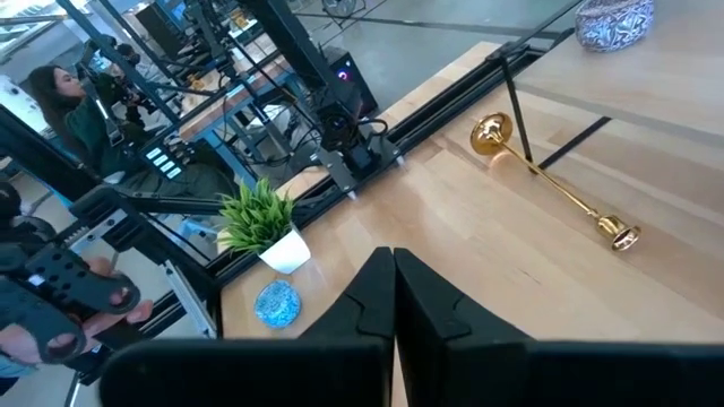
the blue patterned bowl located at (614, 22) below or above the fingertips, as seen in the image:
Above.
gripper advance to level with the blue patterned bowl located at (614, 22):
273 millimetres.
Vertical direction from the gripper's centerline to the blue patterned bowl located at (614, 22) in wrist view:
Up.
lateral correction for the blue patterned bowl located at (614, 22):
Right.
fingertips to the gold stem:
387 millimetres.
